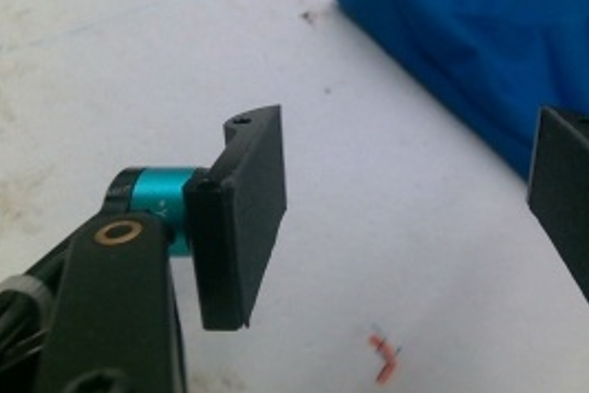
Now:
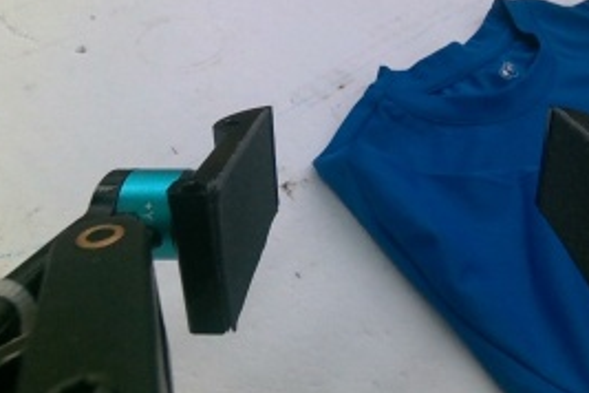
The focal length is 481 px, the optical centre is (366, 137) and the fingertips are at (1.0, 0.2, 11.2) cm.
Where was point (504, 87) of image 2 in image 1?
out of view
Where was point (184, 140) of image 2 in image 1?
out of view
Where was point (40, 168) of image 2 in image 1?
out of view
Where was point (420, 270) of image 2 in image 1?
[455, 86]
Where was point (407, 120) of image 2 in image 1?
out of view
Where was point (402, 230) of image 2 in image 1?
[437, 47]
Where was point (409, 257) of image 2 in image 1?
[444, 74]
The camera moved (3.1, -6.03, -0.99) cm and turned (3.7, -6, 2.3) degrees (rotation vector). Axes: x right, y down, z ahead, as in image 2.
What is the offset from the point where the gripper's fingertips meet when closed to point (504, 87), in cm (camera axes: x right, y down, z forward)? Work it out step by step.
In image 1: out of view, so can't triangulate
Depth by eye ≈ 27.1 cm
Right of the camera = (x - centre x) * depth / focal length = (504 - 366) * 27.1 / 481 = 7.8 cm
Down from the camera = (y - centre y) * depth / focal length = (87 - 137) * 27.1 / 481 = -2.8 cm
From the fingertips = (right, down, depth) - fingertips = (7.8, -2.8, 27.1) - (1.0, 0.2, 11.2) = (6.8, -3.0, 15.9) cm
Is that point where the fingertips would close? no
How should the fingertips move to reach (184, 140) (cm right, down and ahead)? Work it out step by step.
In image 1: out of view, so can't triangulate
Depth by eye ≈ 23.4 cm
Right of the camera = (x - centre x) * depth / focal length = (184 - 366) * 23.4 / 481 = -8.9 cm
Down from the camera = (y - centre y) * depth / focal length = (140 - 137) * 23.4 / 481 = 0.1 cm
From the fingertips = (right, down, depth) - fingertips = (-8.9, 0.1, 23.4) - (1.0, 0.2, 11.2) = (-9.9, -0.1, 12.2) cm
Is that point where the fingertips would close? no
